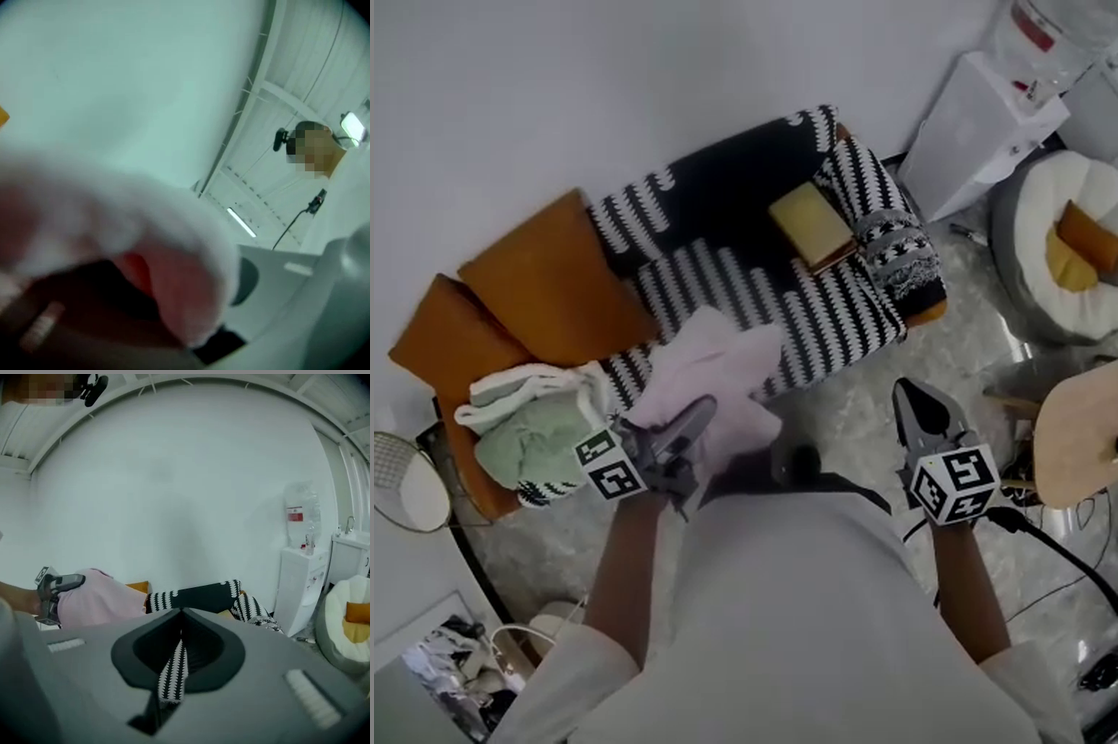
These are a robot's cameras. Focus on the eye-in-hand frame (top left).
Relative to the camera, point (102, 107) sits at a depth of 1.3 ft.
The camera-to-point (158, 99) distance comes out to 2.0 ft.
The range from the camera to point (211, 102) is 3.3 ft.
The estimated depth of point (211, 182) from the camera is 11.7 ft.
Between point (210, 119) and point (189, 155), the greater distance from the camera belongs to point (189, 155).
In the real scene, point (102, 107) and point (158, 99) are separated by 1.2 ft, point to point.
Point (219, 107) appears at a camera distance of 3.9 ft.
